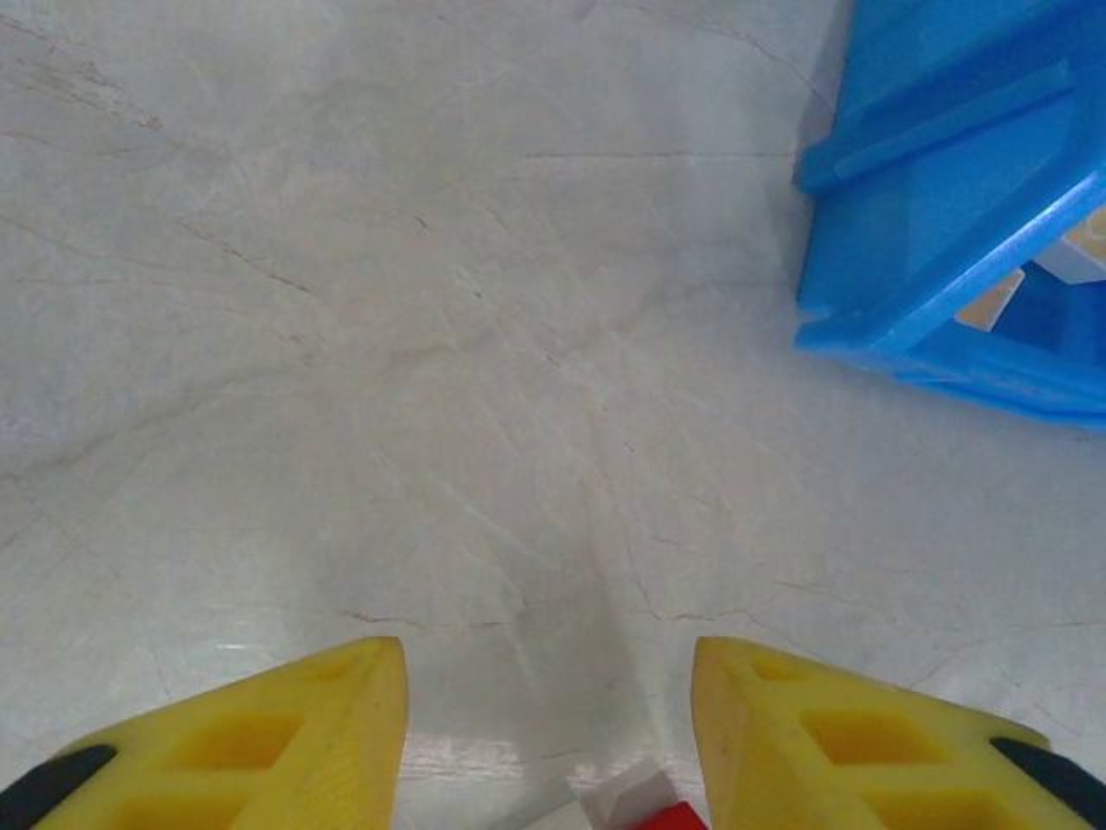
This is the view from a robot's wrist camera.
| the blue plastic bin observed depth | 17.5 centimeters |
